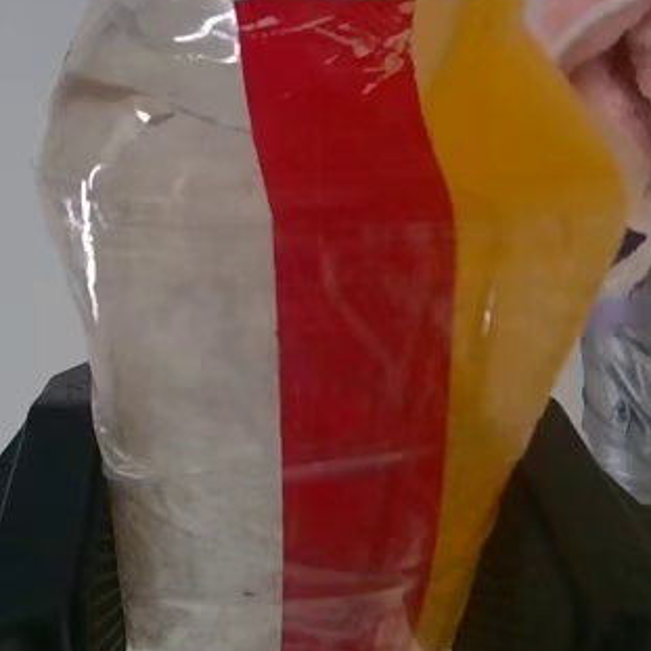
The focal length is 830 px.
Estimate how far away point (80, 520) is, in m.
0.064
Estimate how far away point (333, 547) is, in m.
0.068
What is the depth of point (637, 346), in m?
0.429
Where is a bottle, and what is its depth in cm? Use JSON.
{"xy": [361, 377], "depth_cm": 6.1}
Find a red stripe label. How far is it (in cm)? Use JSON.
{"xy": [361, 325], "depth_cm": 5.9}
